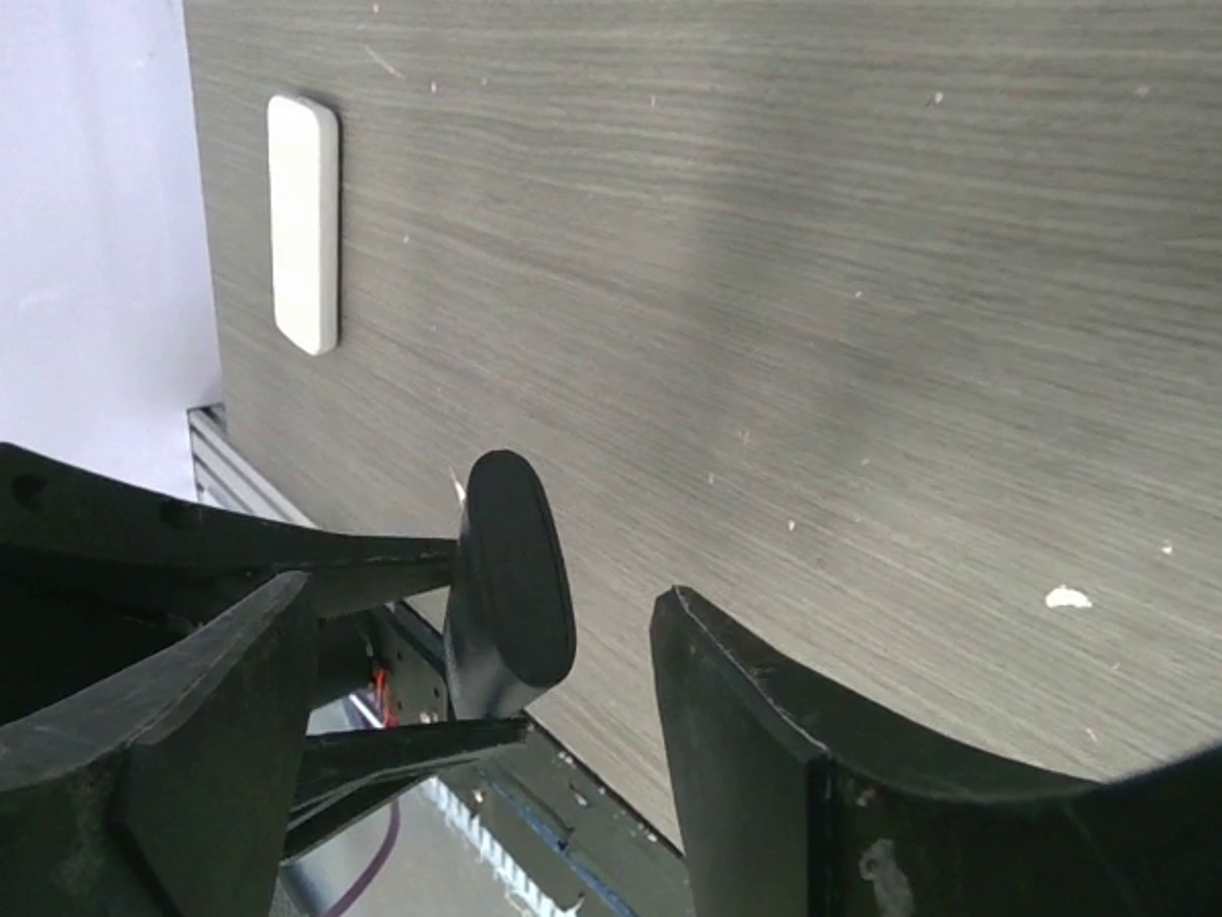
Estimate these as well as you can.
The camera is 23 cm above the table.
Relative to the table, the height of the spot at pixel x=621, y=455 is 0 cm.
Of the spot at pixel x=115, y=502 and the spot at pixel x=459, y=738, the spot at pixel x=459, y=738 is lower.
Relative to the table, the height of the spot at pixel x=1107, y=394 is 0 cm.
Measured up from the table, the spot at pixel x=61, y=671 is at 21 cm.
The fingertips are 16 cm off the table.
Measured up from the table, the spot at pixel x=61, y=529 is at 21 cm.
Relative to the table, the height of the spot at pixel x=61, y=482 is 20 cm.
